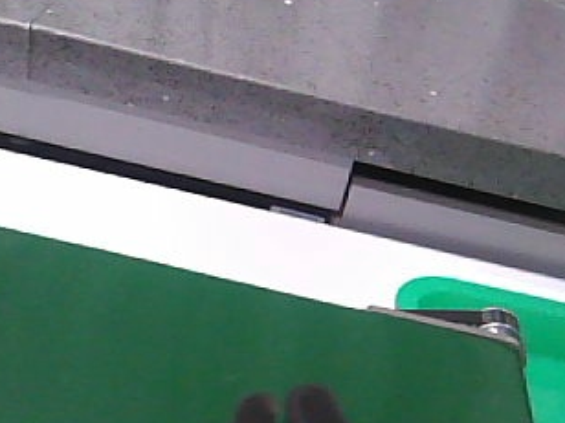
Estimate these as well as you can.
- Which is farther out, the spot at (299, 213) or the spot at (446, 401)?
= spot at (299, 213)
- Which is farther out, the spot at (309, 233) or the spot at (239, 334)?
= spot at (309, 233)
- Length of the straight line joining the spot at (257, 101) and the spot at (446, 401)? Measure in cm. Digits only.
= 25.9
